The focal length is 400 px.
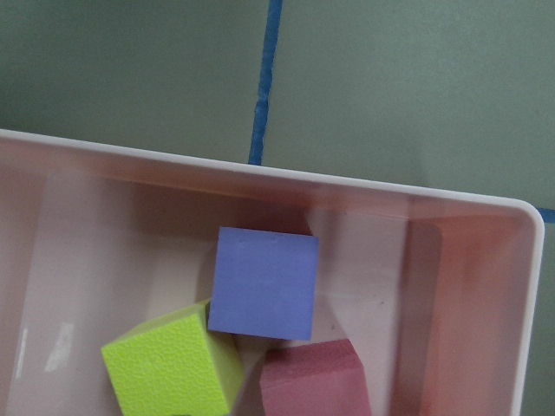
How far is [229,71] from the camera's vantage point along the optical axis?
1.011 ft

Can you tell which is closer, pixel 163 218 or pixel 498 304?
pixel 498 304

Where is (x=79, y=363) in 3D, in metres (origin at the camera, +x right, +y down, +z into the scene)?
(-0.149, 0.117, 0.299)

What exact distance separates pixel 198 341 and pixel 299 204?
0.120 metres

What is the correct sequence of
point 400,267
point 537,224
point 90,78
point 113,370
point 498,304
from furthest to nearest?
point 90,78
point 400,267
point 113,370
point 498,304
point 537,224

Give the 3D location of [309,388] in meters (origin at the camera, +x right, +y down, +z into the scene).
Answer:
(0.018, 0.105, 0.231)

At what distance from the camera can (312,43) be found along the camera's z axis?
30.6cm

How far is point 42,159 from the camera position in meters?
0.266

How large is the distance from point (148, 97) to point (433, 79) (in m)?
0.217

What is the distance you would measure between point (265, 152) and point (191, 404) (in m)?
0.176

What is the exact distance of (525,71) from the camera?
11.72 inches

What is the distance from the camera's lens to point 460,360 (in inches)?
9.67

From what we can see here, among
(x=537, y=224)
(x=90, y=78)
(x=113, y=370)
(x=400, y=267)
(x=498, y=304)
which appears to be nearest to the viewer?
(x=537, y=224)

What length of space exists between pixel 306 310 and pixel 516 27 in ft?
0.862

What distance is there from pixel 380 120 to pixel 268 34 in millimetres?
109

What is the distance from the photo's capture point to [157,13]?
31.3cm

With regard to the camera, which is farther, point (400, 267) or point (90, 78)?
point (90, 78)

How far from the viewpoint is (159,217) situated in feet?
0.992

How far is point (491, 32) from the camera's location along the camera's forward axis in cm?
30.1

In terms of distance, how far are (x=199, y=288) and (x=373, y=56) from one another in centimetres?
21.8

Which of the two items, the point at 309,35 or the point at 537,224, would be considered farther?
the point at 309,35

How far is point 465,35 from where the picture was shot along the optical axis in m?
0.301

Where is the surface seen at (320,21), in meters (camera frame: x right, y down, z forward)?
(0.032, -0.142, 0.307)
